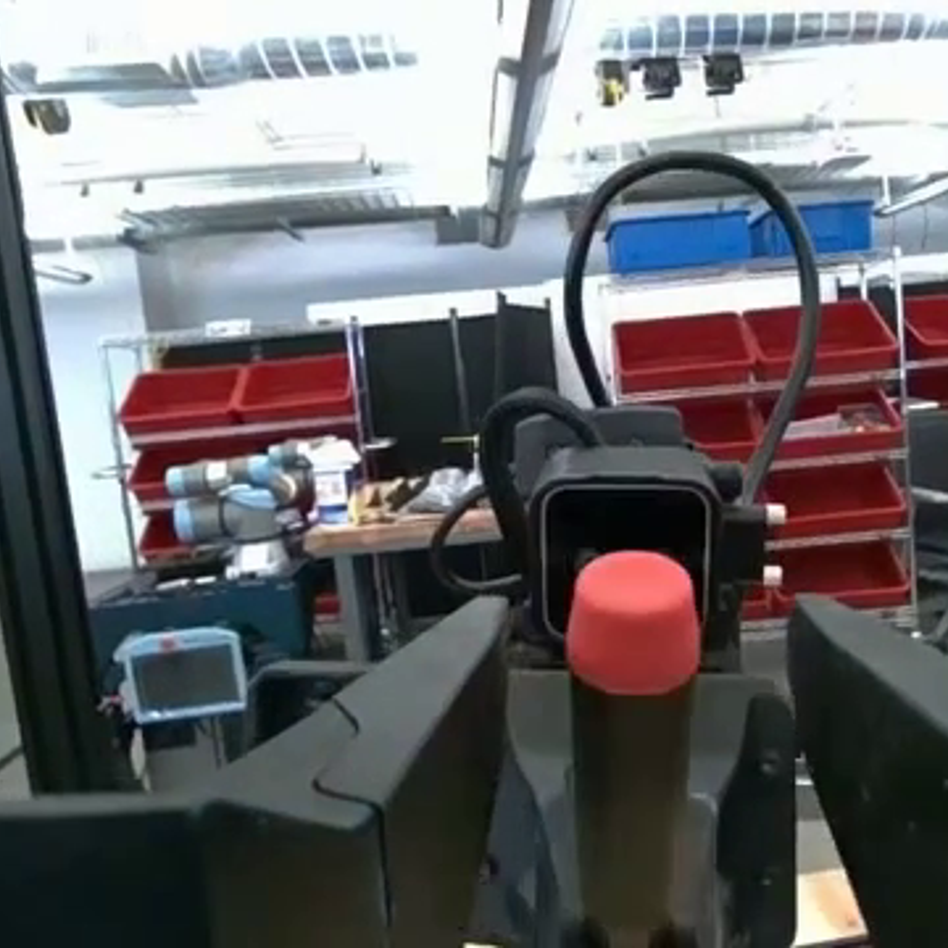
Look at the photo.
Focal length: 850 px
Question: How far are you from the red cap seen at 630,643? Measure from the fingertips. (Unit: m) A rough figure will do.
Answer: About 0.01 m.

